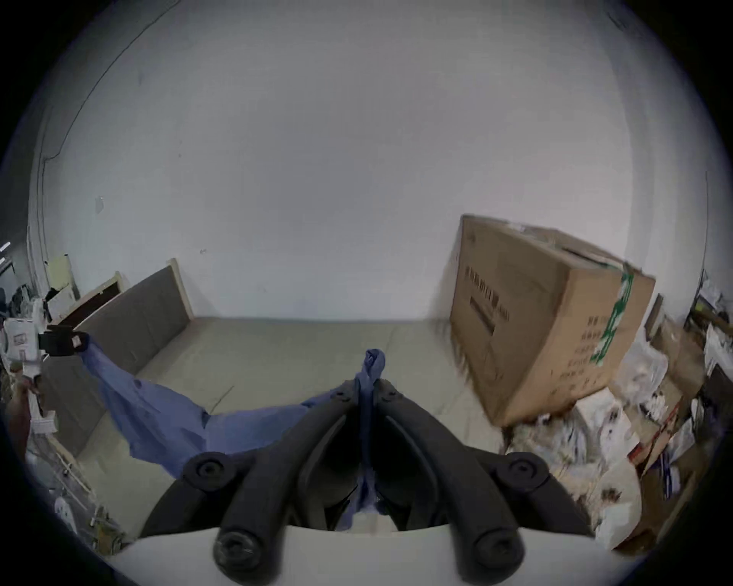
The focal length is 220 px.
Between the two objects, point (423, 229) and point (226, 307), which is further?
point (226, 307)

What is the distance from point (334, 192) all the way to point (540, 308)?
79.5 centimetres

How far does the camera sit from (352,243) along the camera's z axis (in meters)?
0.891

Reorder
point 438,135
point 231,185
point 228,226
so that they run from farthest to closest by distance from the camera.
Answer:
point 228,226 > point 231,185 > point 438,135

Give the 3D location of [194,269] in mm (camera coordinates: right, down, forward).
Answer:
(-994, -140, 998)

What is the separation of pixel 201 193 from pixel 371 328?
1101 millimetres

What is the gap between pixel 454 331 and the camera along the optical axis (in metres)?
0.940

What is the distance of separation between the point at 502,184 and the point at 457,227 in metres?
0.289

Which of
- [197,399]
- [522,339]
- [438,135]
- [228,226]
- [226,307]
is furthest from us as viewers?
[226,307]

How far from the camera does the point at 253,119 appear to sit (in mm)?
653

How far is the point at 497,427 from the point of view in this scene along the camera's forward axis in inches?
19.22

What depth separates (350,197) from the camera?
31.77 inches

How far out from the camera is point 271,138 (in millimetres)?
701

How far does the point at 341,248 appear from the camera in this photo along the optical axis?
0.904 metres

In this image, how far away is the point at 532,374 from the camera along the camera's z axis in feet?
1.285

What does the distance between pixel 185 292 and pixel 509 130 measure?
1892 mm

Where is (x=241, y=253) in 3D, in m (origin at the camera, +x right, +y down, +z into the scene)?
(-0.617, -0.194, 0.943)

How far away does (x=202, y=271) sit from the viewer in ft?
3.289

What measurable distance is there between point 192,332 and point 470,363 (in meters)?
1.381

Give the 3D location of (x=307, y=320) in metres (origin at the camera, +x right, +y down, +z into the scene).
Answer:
(-0.295, 0.137, 1.057)

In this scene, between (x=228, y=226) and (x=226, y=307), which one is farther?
(x=226, y=307)

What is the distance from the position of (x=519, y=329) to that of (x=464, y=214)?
0.540 m

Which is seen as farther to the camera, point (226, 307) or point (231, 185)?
point (226, 307)
